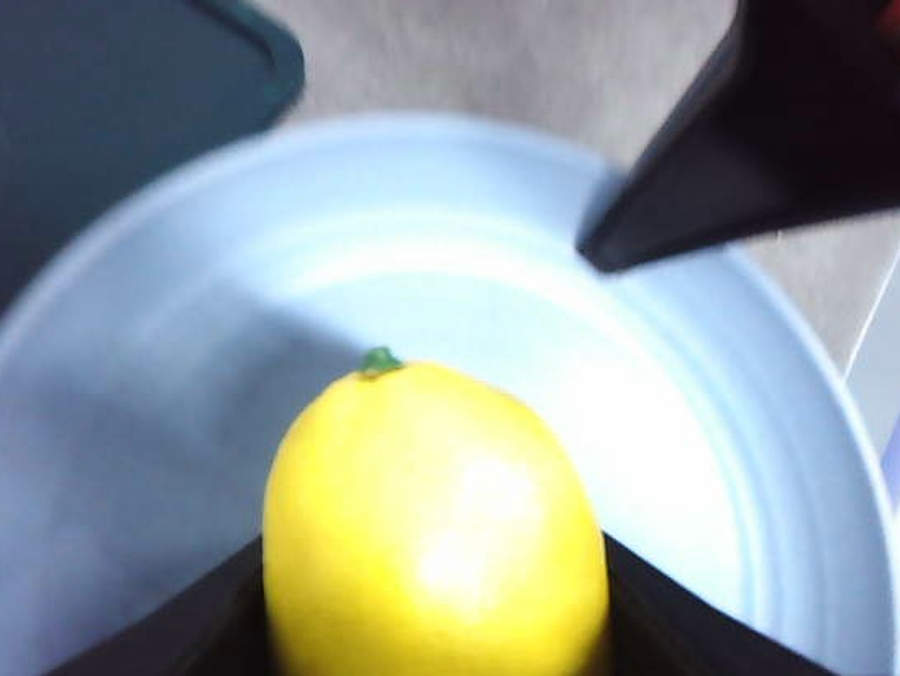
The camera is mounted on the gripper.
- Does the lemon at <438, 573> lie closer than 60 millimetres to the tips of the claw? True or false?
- True.
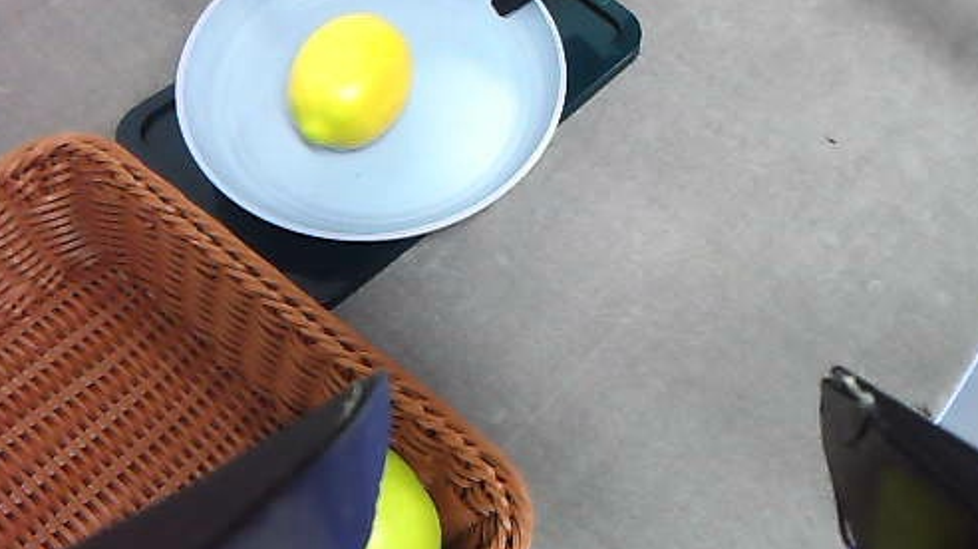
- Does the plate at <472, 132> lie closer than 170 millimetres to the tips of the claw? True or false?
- False.
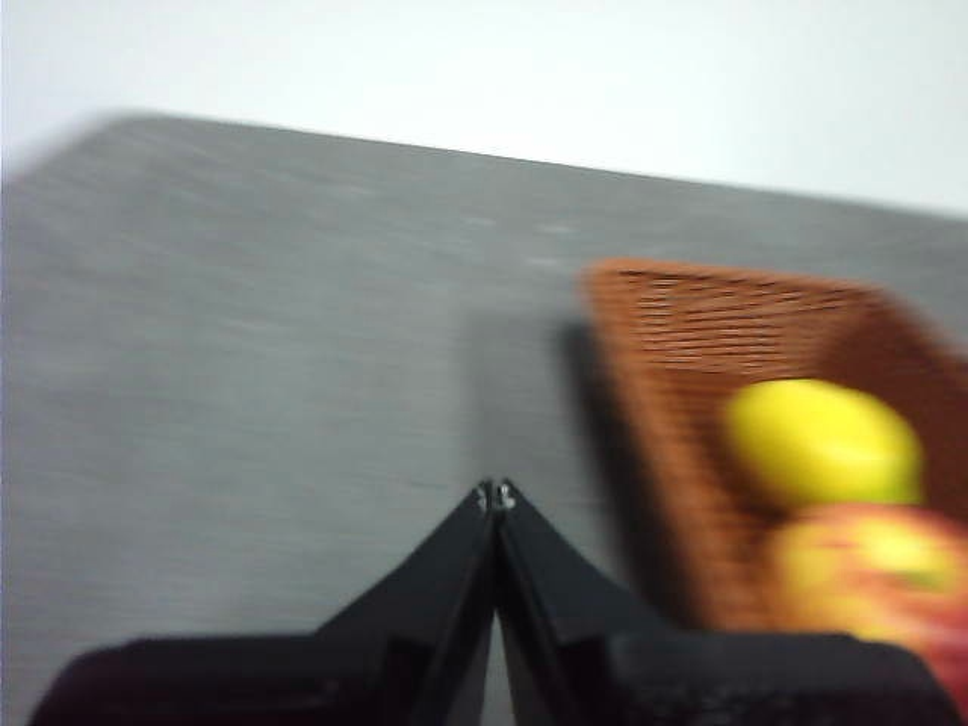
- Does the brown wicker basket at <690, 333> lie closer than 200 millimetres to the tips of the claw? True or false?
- False.
